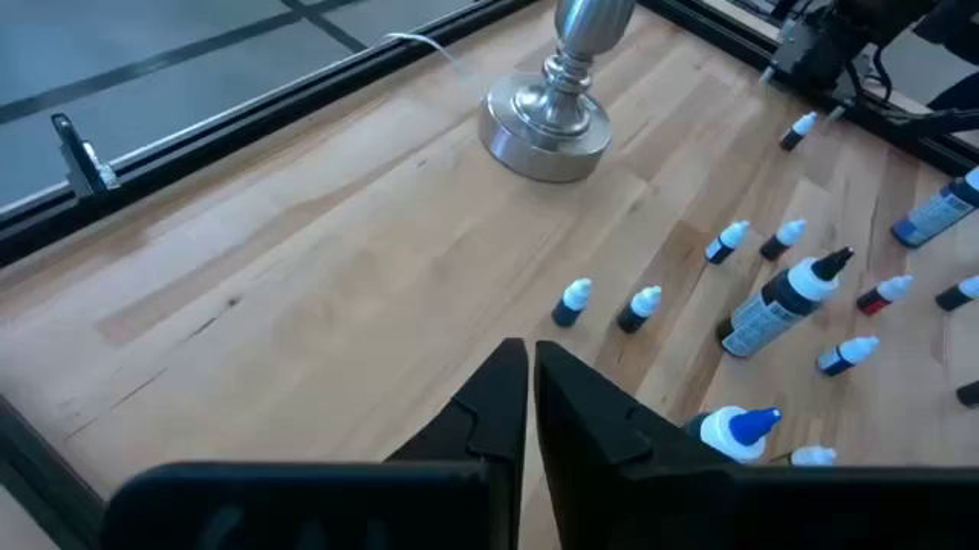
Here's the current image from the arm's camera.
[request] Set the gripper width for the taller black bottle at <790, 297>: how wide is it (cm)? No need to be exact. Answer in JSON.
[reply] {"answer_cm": 3}
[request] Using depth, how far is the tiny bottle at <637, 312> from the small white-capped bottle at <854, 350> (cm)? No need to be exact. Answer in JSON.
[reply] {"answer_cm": 18}
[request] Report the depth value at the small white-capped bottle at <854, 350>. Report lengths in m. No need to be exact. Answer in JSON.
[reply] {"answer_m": 0.39}
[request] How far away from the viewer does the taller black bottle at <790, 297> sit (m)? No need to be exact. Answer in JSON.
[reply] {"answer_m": 0.34}
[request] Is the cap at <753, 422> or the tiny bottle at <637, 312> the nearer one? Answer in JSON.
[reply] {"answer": "cap"}
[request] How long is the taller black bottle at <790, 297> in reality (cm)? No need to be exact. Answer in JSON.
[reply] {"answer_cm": 12}
